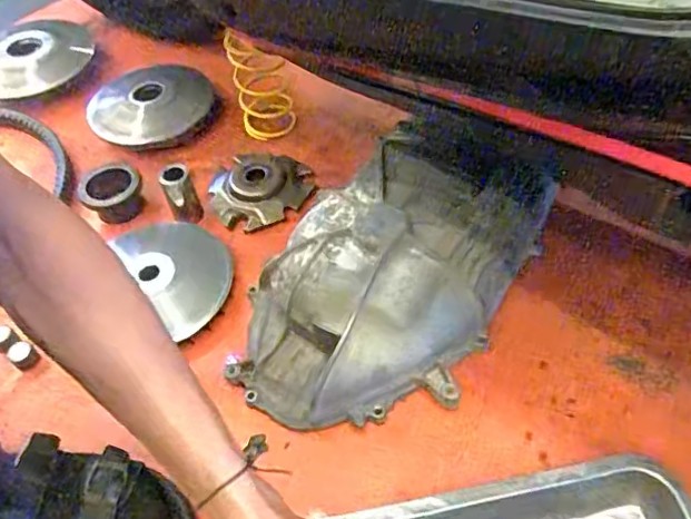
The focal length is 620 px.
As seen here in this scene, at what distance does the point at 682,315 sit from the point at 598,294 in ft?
0.256

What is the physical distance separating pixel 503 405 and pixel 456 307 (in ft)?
0.334

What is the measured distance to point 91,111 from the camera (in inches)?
32.15

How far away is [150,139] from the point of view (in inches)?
31.46

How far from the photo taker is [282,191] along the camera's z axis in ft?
2.330

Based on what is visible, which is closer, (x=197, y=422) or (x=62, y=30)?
(x=197, y=422)

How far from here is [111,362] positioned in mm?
367

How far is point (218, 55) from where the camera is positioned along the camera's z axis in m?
0.955

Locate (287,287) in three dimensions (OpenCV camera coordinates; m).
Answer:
(-0.054, 0.026, 0.580)

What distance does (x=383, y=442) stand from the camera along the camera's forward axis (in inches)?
20.98

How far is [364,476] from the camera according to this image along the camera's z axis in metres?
0.530

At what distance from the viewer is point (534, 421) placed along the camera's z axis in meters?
0.538

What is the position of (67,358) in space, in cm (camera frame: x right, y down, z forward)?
(-16.7, 5.9, 37.4)

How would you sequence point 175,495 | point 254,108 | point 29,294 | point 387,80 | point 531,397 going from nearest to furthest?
point 29,294, point 387,80, point 175,495, point 531,397, point 254,108

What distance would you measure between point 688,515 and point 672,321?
0.208 m

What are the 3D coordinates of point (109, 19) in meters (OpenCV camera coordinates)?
(-0.374, -0.381, 0.989)

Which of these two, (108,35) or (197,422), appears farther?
(108,35)

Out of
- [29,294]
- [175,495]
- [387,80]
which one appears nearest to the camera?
[29,294]

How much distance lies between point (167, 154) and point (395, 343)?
16.89 inches

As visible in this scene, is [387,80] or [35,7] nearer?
[387,80]

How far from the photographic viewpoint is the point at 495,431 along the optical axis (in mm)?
532

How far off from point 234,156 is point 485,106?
1.482ft

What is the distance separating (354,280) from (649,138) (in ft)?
0.918
